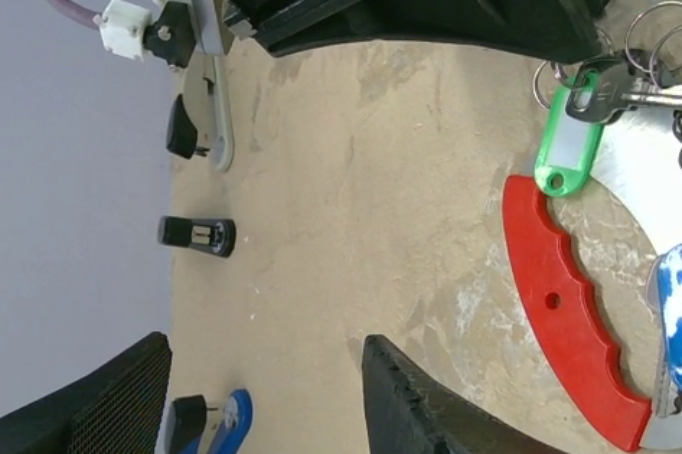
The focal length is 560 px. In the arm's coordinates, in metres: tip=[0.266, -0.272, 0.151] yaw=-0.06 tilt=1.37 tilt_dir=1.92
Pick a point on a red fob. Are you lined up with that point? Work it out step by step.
Red fob: pixel (564, 316)
Spot straight below the gripper: (582, 368)
Gap right in the picture ≈ -0.004 m
Gap up in the picture ≈ 0.020 m
Picture right, in the arm's axes = (cos(yaw), sin(yaw)) = (cos(-0.06), sin(-0.06)) = (0.998, -0.060)
Picture up, in the arm's axes = (-sin(yaw), cos(yaw)) = (0.060, 0.998)
Move = gap right * picture right + gap up * picture up = -0.004 * (0.998, -0.060) + 0.020 * (0.060, 0.998) = (-0.003, 0.020) m
New position = tip + move = (0.266, -0.272) + (-0.003, 0.020) = (0.263, -0.252) m
Length of the move = sqrt((-0.003)^2 + 0.020^2) = 0.02022 m
Lined up (within 0.02 m)? 0.02022 >= 0.02, so no
